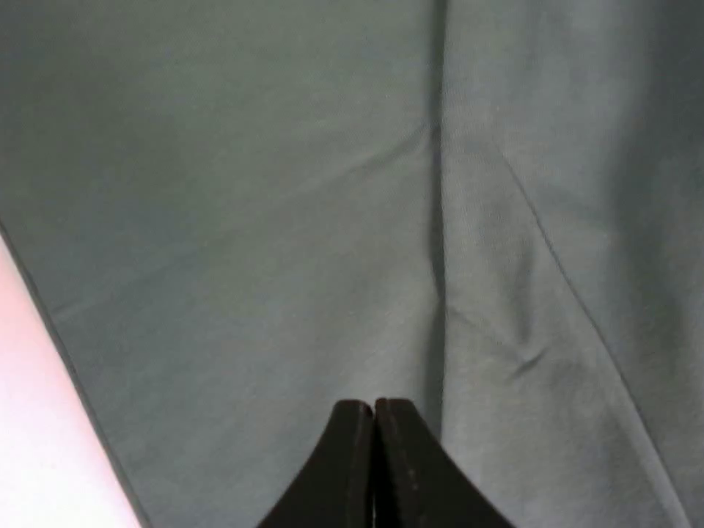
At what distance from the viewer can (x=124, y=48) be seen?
0.205m

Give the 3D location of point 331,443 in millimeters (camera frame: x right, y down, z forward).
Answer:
(-3, 26, 96)

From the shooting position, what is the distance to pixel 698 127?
198mm

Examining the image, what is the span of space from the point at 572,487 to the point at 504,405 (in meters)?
0.027

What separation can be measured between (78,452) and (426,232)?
112mm

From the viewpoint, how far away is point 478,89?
20.2 cm

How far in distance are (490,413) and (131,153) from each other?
127 mm

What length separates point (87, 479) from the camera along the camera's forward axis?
0.573 feet

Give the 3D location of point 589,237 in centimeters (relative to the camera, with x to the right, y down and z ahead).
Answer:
(6.8, -0.8, 19.2)

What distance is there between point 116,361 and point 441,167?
10.7 cm

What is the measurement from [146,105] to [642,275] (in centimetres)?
15.3

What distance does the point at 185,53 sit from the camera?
20.5 centimetres

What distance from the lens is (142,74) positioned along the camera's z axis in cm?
20.3

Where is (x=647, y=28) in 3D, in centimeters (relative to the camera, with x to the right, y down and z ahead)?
(9.0, -7.2, 20.5)

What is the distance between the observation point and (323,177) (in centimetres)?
19.5

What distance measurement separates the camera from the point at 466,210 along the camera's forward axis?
19.3 centimetres

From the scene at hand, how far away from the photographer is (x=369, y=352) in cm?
18.4

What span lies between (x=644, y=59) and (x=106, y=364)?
0.181 metres
